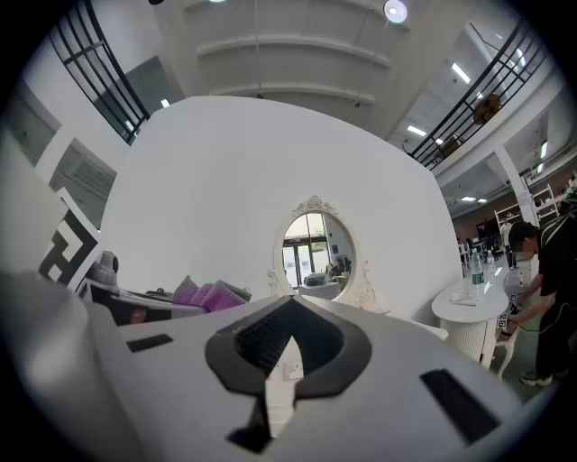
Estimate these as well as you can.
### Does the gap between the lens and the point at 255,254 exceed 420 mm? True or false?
True.

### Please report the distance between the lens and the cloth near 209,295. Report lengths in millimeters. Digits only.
132

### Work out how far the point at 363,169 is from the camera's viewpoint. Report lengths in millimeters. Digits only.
974

